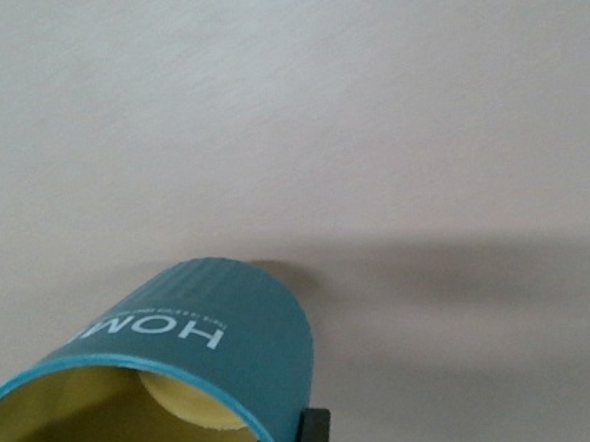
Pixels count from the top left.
Estimate the real-world distance between the point at (158,165) and the point at (172,238). I need it in millimetres.

Around 33 millimetres.

What's the depth to the point at (172,238) in millimetres?

Its depth is about 248 millimetres.

How far from the camera would you say the point at (337,350) is in millimetres?

About 247 millimetres from the camera.

At what distance from the camera does the point at (198,162) appear in millimetres?

Somewhere near 242 millimetres.

